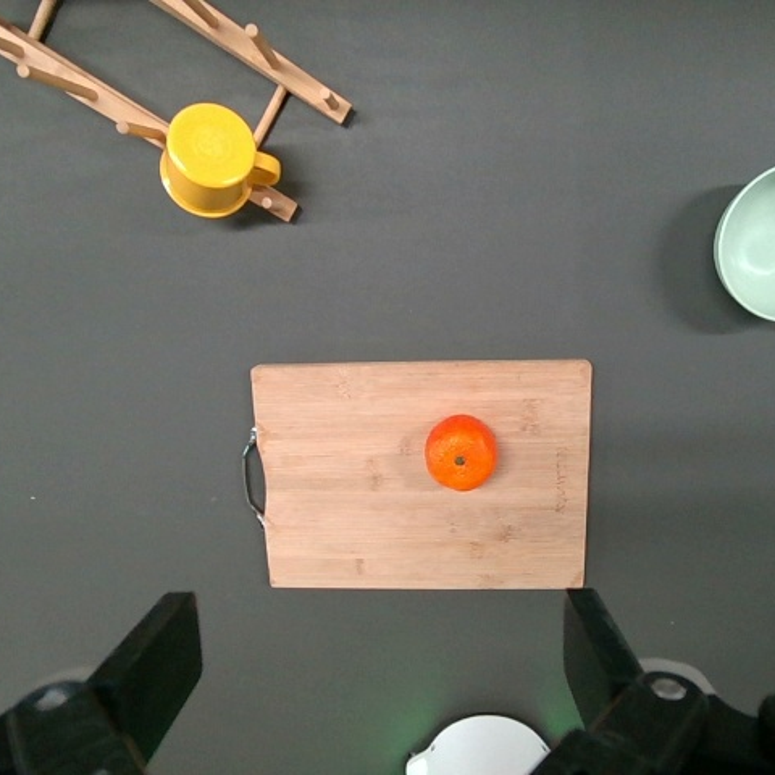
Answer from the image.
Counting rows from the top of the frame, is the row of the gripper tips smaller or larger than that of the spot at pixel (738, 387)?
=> The row number is larger for the gripper tips.
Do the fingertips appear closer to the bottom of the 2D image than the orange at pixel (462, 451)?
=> Yes.
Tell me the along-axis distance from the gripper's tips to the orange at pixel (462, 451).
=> 39.5 centimetres.
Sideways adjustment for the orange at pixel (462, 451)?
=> 4.5 centimetres to the right, more or less.
